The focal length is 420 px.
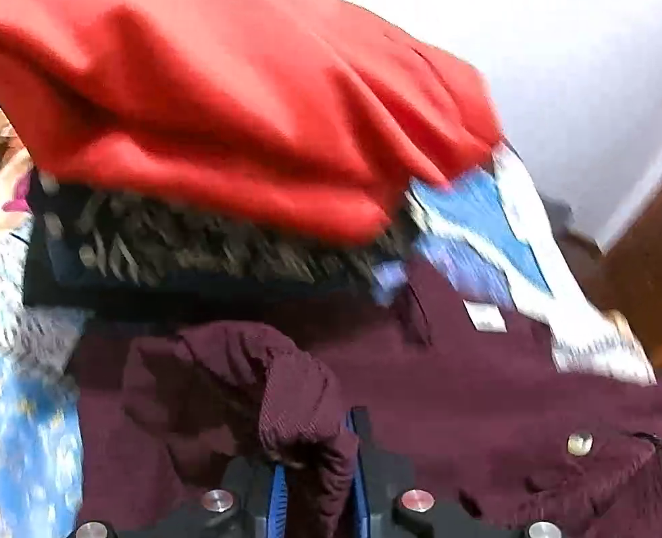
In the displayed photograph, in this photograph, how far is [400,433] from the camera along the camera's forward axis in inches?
9.36

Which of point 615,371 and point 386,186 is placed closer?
point 386,186

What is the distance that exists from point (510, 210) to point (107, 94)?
0.70 m

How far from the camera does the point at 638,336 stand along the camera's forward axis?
1644 millimetres

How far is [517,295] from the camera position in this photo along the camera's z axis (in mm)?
456

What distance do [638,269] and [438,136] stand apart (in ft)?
7.22

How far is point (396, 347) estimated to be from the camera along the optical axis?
0.901 feet

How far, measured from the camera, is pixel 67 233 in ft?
0.52

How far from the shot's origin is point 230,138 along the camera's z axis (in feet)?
0.43

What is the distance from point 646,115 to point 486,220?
1.73 meters

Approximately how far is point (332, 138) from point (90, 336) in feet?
0.65

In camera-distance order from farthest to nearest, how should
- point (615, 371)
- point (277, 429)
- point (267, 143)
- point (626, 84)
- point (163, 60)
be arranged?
point (626, 84) > point (615, 371) > point (267, 143) > point (163, 60) > point (277, 429)

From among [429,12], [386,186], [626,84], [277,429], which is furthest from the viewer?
[626,84]

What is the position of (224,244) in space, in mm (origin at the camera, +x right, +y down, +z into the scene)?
(-53, -13, 202)

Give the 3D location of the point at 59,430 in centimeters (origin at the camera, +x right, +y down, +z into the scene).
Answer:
(-16.0, 9.0, 19.2)

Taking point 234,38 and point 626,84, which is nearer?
point 234,38

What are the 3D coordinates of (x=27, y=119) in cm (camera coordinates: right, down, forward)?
(-9.2, -4.9, 9.6)

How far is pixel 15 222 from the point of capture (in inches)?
13.21

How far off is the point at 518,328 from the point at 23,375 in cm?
39.8

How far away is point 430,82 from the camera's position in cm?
18.7

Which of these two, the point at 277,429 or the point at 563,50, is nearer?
the point at 277,429

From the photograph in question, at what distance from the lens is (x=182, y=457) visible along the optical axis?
0.631 feet

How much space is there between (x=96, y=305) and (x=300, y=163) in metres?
0.19
